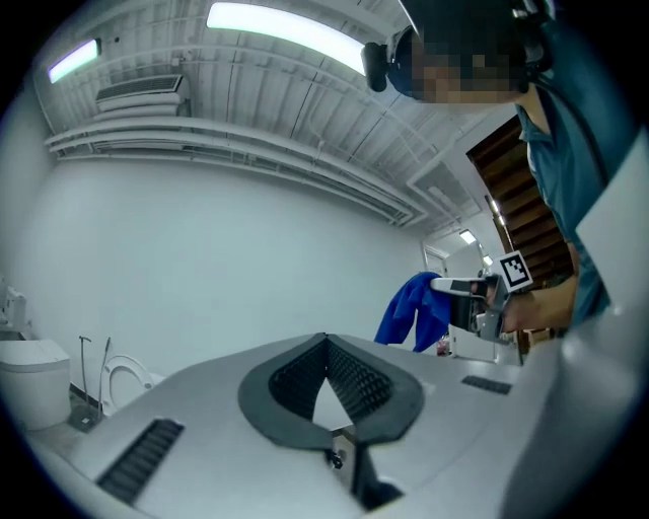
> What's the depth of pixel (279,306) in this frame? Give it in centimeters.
about 117.3 centimeters
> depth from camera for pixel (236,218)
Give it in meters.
about 1.253 meters
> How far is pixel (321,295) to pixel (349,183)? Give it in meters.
about 1.247 meters
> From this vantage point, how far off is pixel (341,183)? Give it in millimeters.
about 1847 millimeters
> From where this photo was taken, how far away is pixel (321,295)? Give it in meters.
about 1.366 meters
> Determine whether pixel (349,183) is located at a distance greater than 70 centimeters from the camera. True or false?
true
